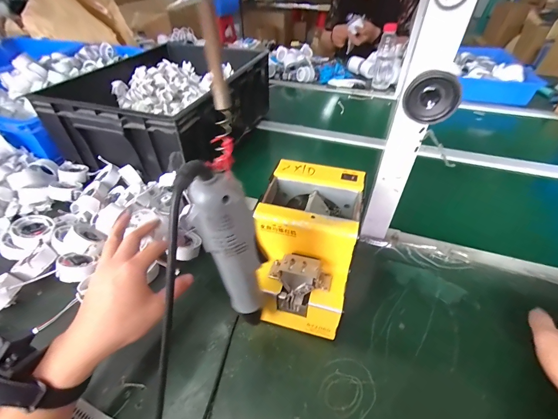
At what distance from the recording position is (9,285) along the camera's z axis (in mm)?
386

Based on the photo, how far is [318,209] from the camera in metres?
0.38

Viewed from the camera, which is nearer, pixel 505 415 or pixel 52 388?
pixel 52 388

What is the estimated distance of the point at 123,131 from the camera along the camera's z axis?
53.2 cm

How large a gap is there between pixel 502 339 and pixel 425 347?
3.88 inches

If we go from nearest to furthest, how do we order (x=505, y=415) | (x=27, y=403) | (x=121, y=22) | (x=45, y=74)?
(x=27, y=403) < (x=505, y=415) < (x=45, y=74) < (x=121, y=22)

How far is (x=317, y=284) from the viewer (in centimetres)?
33.3

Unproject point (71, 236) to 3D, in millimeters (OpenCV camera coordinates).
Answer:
(-326, 42, 449)

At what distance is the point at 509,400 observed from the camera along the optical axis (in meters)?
0.31

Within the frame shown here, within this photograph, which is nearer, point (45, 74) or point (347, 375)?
point (347, 375)

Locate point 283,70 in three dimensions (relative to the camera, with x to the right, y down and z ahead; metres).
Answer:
(0.016, -0.548, 1.128)

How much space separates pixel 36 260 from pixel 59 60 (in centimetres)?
76.6

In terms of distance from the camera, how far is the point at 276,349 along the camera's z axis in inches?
14.38

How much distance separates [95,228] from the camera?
465 mm

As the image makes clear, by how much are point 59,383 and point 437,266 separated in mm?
487

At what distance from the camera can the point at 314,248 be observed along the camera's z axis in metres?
0.35

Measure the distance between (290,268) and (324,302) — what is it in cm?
5.4

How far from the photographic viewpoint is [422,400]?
0.32 m

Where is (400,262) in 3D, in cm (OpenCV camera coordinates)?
(19.4, 8.4, 45.7)

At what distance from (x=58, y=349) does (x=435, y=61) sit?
47.8 centimetres

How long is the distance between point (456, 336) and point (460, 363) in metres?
0.04

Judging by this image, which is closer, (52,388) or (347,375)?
(52,388)

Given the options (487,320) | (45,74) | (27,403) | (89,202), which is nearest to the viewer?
(27,403)
